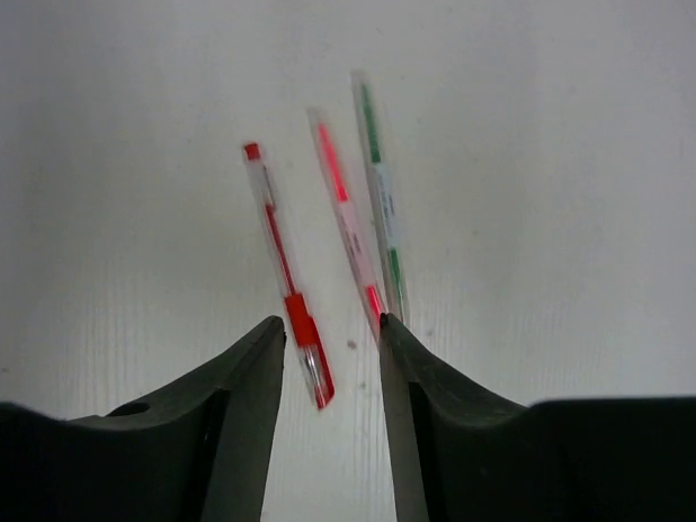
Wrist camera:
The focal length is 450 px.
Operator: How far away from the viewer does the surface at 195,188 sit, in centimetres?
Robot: 23.9 centimetres
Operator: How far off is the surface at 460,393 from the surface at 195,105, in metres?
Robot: 0.218 metres
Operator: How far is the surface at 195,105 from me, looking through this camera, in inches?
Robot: 9.4 inches
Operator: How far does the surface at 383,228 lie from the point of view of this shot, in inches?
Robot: 10.1 inches
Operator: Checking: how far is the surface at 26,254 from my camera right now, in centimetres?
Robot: 22.5 centimetres
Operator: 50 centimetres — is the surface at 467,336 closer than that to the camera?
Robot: Yes
